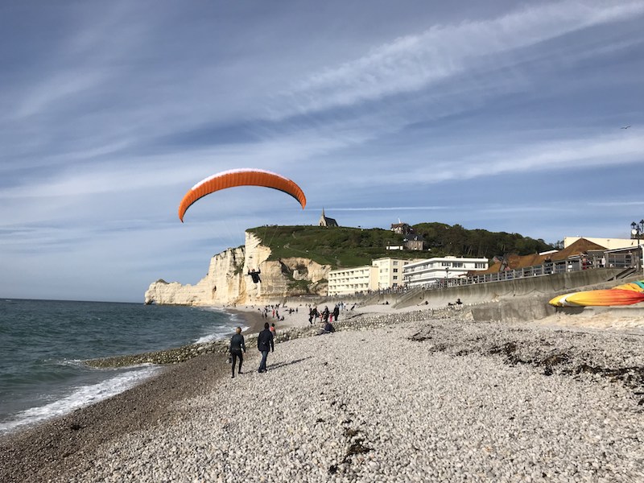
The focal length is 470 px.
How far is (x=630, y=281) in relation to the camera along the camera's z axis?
66.1 feet

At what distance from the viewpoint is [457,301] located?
116 feet

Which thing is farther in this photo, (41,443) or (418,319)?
(418,319)

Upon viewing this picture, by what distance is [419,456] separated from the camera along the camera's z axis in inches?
257

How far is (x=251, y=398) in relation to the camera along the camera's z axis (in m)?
11.2

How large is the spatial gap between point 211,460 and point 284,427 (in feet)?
5.04

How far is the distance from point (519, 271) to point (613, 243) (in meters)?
30.1

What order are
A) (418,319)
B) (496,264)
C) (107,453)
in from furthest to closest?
(496,264)
(418,319)
(107,453)

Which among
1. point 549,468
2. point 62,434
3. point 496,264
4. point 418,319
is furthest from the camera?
point 496,264

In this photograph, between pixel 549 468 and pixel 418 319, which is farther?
pixel 418 319

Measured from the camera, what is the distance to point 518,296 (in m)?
29.5

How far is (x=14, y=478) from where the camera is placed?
27.8 feet

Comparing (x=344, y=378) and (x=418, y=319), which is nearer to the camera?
(x=344, y=378)

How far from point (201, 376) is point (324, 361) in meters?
4.71

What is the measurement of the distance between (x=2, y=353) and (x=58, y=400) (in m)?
15.4

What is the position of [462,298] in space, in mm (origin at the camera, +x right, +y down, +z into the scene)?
(11325, 4575, 37500)

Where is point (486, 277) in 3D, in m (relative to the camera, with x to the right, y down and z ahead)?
(13.23, 2.88, 37.38)

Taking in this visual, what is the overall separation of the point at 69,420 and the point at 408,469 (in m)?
9.87

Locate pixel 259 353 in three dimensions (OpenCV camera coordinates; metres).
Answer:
(-2.76, 4.98, 20.61)

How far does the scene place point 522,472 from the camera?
5.74 meters

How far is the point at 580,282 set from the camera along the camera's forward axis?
24453 millimetres

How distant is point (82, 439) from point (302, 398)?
195 inches

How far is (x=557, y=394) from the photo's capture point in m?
8.56
